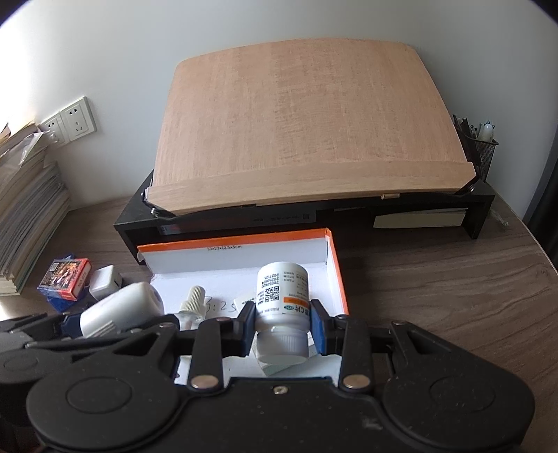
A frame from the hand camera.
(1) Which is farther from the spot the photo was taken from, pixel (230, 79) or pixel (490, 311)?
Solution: The more distant is pixel (230, 79).
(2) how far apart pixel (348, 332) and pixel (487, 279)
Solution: Looks like 11.1 inches.
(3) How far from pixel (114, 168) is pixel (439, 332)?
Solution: Roughly 24.2 inches in a straight line.
